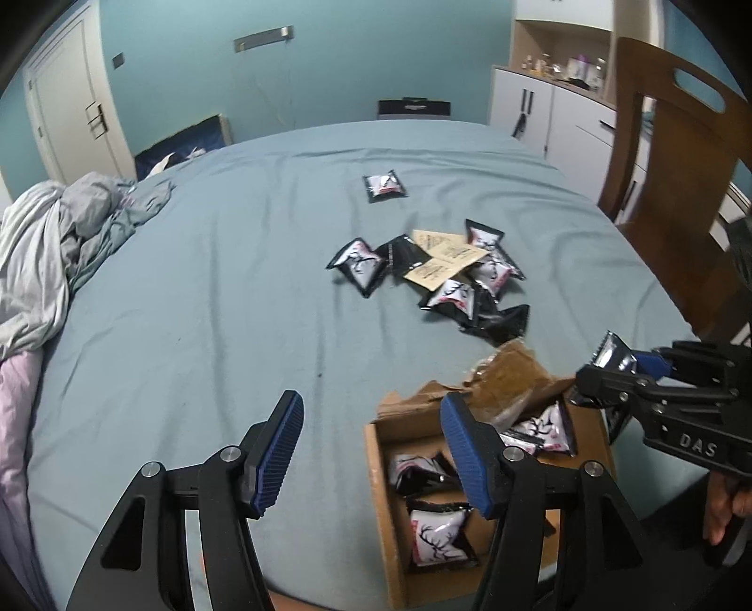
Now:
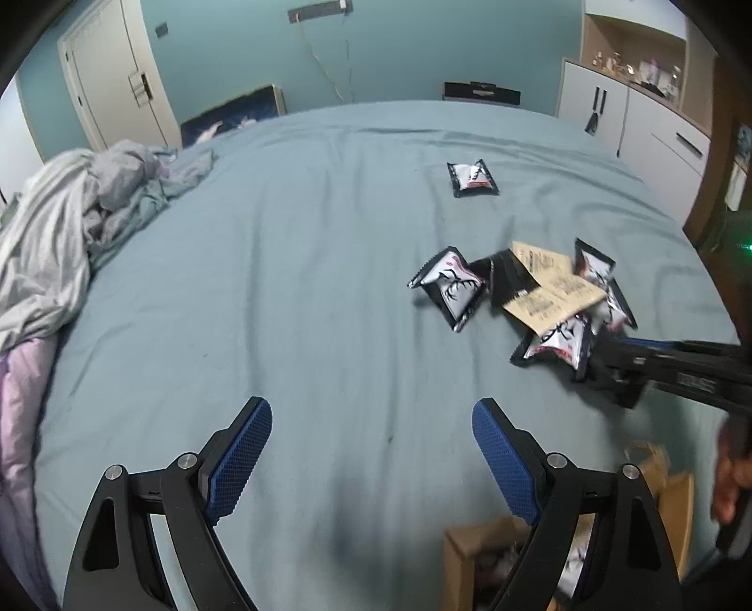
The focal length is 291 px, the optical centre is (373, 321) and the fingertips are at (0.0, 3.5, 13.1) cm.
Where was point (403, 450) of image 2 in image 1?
[330, 383]
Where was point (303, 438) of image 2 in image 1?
[257, 387]
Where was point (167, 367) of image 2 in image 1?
[146, 357]
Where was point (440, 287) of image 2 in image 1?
[349, 266]
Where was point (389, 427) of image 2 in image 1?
[319, 368]
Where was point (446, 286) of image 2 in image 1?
[353, 265]
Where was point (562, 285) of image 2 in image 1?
[451, 252]
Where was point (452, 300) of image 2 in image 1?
[359, 274]
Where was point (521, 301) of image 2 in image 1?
[417, 270]
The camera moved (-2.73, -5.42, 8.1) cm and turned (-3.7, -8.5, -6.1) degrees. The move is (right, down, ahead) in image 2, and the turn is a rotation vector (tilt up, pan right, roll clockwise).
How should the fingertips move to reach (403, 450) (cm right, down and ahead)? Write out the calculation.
Match in image 1: (330, 383)
Lens distortion: too large to triangulate
Depth by eye: about 19.4 cm
Right of the camera: about 2.2 cm
Down from the camera: about 9.3 cm
Offset = (right, down, depth) - fingertips = (2.2, 9.3, 19.4) - (0.0, 3.5, 13.1) = (2.2, 5.8, 6.3) cm
Is that point where the fingertips would close? no
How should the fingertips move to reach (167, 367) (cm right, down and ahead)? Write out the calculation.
Match in image 1: (146, 357)
Lens distortion: too large to triangulate
Depth by eye: about 24.4 cm
Right of the camera: about -21.5 cm
Down from the camera: about 4.8 cm
Offset = (right, down, depth) - fingertips = (-21.5, 4.8, 24.4) - (0.0, 3.5, 13.1) = (-21.5, 1.3, 11.3) cm
Is that point where the fingertips would close? no
